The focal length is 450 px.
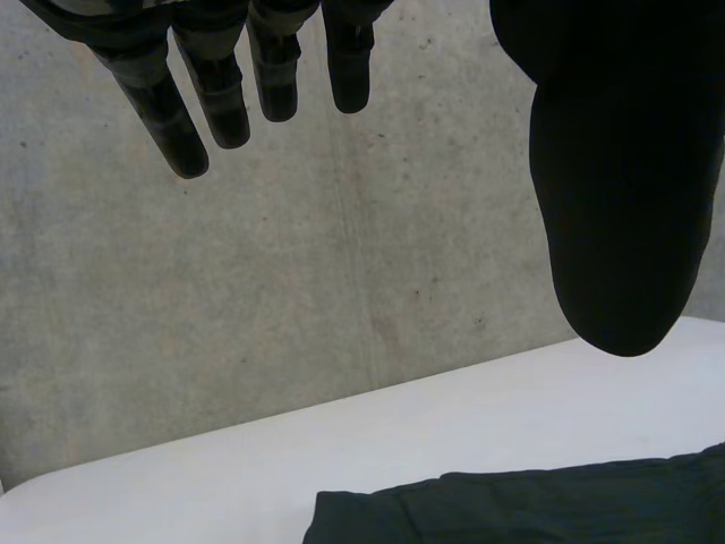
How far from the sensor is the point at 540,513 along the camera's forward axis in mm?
371

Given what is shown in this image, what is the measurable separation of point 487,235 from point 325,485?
0.517m

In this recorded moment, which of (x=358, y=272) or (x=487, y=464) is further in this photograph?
(x=358, y=272)

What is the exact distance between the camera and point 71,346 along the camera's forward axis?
651 millimetres

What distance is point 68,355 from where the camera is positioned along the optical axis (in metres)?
0.651

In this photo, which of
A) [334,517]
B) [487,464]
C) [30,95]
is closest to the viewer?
[334,517]

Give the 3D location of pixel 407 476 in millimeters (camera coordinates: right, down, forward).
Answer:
(48, 220, 485)

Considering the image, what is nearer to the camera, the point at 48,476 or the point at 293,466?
the point at 293,466

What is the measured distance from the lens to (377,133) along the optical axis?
0.744m

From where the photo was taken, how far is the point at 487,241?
81.1 cm

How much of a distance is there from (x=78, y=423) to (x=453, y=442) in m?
0.551

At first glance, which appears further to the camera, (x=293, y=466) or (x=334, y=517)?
(x=293, y=466)

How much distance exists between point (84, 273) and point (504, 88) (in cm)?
75.8

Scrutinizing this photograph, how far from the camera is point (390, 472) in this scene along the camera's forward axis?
0.501 metres

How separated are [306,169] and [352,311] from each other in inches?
9.70

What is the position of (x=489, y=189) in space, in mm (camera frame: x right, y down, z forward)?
(229, -156, 805)

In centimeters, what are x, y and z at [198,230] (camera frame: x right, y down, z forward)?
(-25.4, -7.0, 68.4)

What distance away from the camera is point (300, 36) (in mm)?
706

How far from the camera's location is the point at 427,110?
2.505 feet

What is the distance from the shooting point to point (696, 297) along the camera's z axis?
94.6 centimetres

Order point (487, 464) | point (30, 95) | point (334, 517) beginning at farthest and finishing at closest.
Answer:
point (30, 95), point (487, 464), point (334, 517)

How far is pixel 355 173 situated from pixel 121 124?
0.356 metres

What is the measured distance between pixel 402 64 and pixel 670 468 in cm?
66.9
